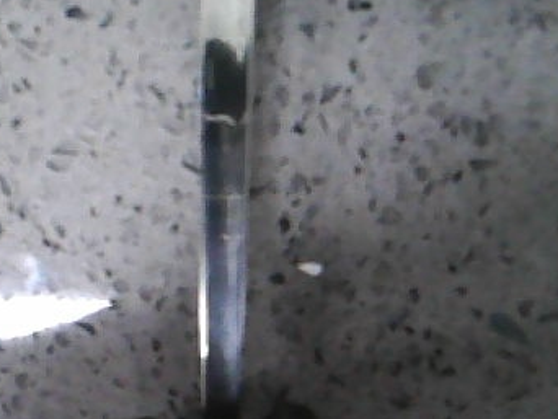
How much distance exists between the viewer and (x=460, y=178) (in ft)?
0.397

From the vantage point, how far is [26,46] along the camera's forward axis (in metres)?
0.118

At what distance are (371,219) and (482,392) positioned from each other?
0.032 meters

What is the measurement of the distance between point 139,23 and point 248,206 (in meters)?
0.031

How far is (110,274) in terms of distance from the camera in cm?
12.2

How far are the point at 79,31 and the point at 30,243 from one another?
33mm

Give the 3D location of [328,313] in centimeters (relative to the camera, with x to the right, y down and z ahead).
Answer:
(0.8, 1.6, 12.3)

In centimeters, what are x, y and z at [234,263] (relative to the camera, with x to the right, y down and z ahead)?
(-0.7, 0.8, 12.0)

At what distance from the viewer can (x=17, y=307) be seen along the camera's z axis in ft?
0.400

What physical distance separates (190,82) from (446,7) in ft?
0.124

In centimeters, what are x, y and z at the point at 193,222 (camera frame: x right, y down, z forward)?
(-1.3, 0.2, 12.1)

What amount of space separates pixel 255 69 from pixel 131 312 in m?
0.041

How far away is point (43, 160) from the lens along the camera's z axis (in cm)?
12.0

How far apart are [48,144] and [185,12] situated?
0.028 meters

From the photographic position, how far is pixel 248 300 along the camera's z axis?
122 mm

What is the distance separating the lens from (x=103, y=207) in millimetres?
120

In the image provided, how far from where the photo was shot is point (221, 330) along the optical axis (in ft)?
0.396

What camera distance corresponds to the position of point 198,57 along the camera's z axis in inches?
4.66
